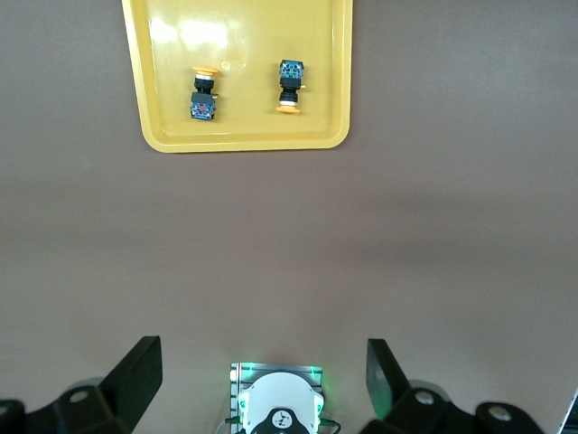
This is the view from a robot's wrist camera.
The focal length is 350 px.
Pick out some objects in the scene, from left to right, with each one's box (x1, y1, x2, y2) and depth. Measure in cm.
yellow plastic tray: [123, 0, 353, 153], 54.5 cm
small toy figure: [190, 66, 218, 120], 54.7 cm
small toy figure: [276, 60, 304, 114], 53.3 cm

